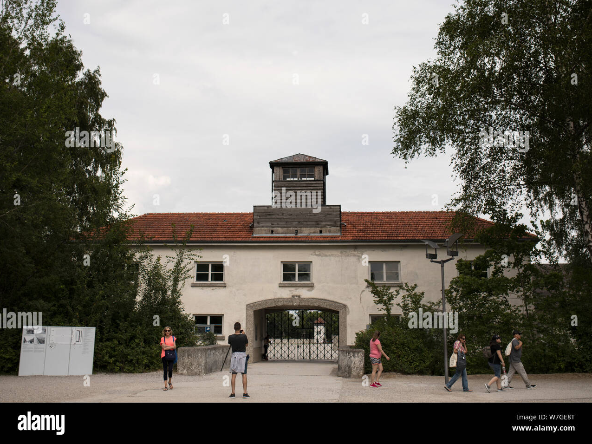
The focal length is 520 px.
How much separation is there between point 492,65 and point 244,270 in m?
14.4

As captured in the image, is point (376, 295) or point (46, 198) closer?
point (46, 198)

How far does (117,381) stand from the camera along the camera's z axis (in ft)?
50.4

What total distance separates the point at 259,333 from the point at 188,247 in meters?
5.87

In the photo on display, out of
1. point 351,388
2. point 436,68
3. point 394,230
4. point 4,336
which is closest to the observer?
point 351,388

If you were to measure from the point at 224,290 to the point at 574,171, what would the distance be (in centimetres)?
1618

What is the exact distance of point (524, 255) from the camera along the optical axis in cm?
1903

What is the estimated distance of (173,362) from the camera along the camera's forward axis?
1421 cm

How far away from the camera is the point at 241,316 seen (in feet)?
83.7

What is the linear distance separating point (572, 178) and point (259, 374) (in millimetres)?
12896

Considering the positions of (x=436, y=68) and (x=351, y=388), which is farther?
(x=436, y=68)

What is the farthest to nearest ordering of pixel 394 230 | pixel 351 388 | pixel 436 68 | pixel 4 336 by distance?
1. pixel 394 230
2. pixel 436 68
3. pixel 4 336
4. pixel 351 388

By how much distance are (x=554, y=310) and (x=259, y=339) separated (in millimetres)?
14645

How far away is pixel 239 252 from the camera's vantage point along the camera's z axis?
26236 millimetres

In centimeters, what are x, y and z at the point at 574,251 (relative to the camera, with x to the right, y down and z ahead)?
(1332, 141, 2504)

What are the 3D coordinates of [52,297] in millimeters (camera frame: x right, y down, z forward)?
(-8479, 2642, 18191)

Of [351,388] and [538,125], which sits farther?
[538,125]

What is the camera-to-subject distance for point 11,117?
15879 millimetres

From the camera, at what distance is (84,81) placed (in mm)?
26755

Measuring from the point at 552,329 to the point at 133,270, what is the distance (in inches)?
598

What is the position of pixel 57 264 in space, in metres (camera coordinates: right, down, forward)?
(-8.26, 1.49, 18.10)

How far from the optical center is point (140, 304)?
61.8 ft
